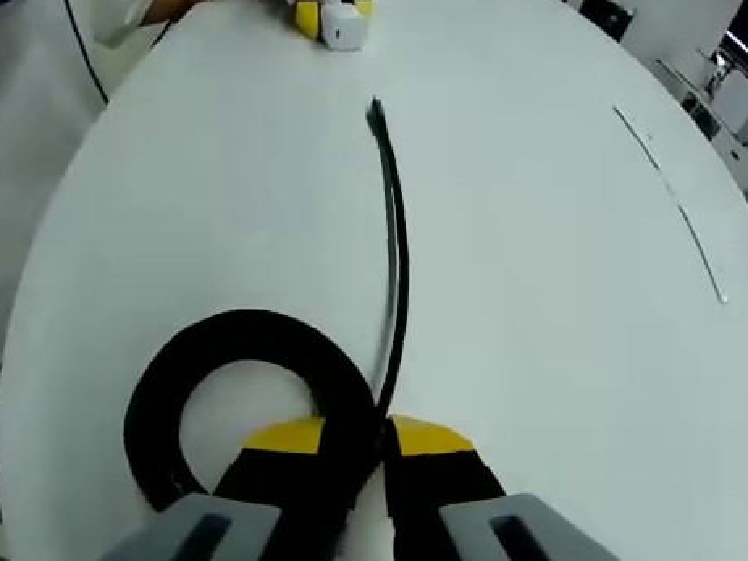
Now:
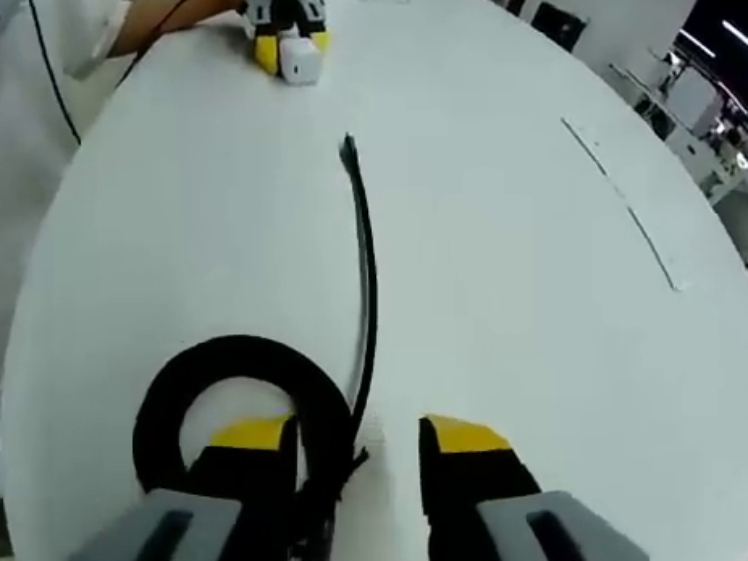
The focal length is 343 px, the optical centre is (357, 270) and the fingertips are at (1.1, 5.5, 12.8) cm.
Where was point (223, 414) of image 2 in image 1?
[232, 400]
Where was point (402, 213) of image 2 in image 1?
[440, 185]
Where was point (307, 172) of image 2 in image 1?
[344, 141]
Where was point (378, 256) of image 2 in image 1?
[409, 225]
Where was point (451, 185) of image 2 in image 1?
[496, 162]
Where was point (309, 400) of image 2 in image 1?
[327, 387]
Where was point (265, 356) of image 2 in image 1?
[281, 335]
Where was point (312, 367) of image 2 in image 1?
[333, 349]
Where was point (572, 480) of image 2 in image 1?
[580, 491]
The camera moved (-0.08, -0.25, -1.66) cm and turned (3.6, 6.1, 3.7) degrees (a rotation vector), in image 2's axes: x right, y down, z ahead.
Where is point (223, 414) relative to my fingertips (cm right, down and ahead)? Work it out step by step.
Same point in image 1: (232, 400)
Lens distortion: too large to triangulate
Depth by eye ~ 13.5 cm
Right of the camera ~ -6.0 cm
Down from the camera ~ 6.5 cm
Offset = (right, down, depth) - fingertips = (-6.0, 6.5, 13.5) - (1.1, 5.5, 12.8) = (-7.1, 1.0, 0.7) cm
Between the fingers? no
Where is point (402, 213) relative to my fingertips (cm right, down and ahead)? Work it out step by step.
Same point in image 1: (440, 185)
Lens distortion: small
Without the rotation = (440, 185) rotated by (-3.6, -6.1, -3.7) degrees = (397, 205)
Shift in y = 205 - 213 = -8 px, too small to triangulate
Depth by eye ~ 22.2 cm
Right of the camera = (x - centre x) * depth / focal length = (402 - 357) * 22.2 / 343 = 2.9 cm
Down from the camera = (y - centre y) * depth / focal length = (213 - 270) * 22.2 / 343 = -3.7 cm
Offset = (right, down, depth) - fingertips = (2.9, -3.7, 22.2) - (1.1, 5.5, 12.8) = (1.8, -9.2, 9.4) cm
Between the fingers? no
